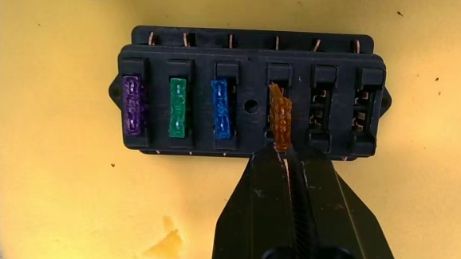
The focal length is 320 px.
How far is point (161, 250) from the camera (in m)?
0.153
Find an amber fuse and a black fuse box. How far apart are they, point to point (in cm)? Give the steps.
Amber fuse: at (281, 116), depth ≈ 10.6 cm
Black fuse box: at (246, 135), depth ≈ 11.5 cm
Gap across the image ≈ 1.4 cm
Depth gap = 11.5 - 10.6 = 0.9 cm
Total distance = sqrt(gap across the image^2 + depth gap^2) = sqrt(1.4^2 + 0.9^2) = 1.7 cm
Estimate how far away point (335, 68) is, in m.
0.109
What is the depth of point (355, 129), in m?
0.119
